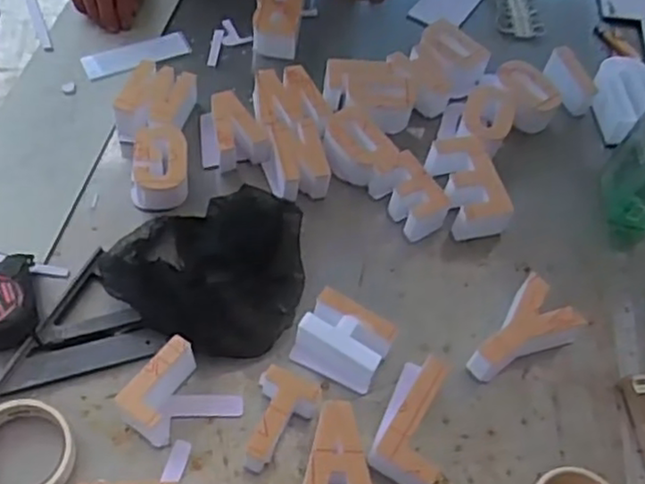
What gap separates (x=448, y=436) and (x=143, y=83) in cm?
51.7

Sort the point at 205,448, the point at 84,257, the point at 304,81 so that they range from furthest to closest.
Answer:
the point at 304,81 > the point at 84,257 > the point at 205,448

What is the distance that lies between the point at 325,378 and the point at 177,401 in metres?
0.145

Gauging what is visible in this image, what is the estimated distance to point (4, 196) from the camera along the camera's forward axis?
0.765m

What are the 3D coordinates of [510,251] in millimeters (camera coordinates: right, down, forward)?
(212, 11, 811)

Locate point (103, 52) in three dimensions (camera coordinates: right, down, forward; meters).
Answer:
(-0.284, -0.245, 0.893)

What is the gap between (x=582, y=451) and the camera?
2.237 ft

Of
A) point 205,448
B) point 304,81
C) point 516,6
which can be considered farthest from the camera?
point 516,6

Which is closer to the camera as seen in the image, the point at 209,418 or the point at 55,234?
the point at 209,418

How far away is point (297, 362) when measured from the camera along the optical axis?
27.39 inches

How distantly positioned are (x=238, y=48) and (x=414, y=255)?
38.4 centimetres

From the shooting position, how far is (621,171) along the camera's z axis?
839mm

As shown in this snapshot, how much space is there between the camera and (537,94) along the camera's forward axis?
898mm

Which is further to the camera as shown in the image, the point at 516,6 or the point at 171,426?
the point at 516,6

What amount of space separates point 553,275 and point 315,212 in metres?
0.271

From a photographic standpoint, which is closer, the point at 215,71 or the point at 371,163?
the point at 371,163

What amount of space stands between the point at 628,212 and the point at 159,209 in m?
0.532

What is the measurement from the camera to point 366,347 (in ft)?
2.195

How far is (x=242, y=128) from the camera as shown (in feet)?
2.643

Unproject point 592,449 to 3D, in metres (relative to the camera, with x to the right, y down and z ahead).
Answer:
(0.255, 0.197, 0.683)

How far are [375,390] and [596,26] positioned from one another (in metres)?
0.693

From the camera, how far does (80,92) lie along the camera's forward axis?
858 mm

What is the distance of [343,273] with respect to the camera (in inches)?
30.27
